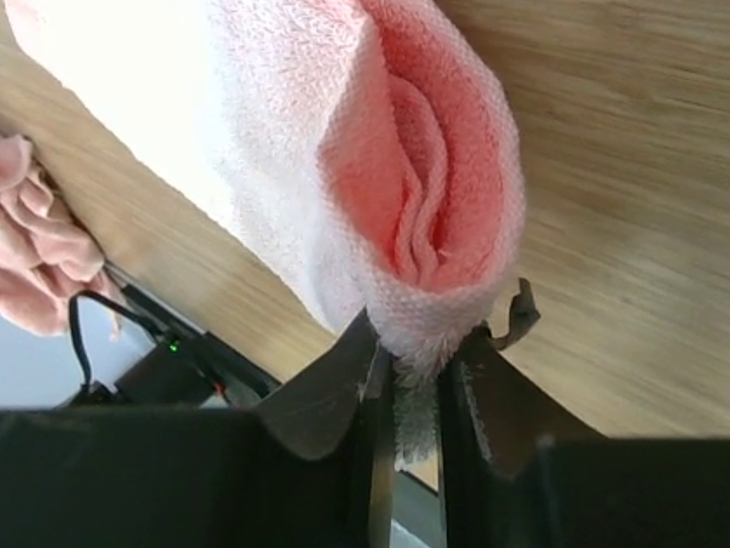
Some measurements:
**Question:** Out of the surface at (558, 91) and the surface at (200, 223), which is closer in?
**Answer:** the surface at (558, 91)

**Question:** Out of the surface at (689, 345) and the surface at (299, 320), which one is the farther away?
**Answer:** the surface at (299, 320)

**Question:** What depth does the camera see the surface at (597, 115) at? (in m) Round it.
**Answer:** 0.13 metres

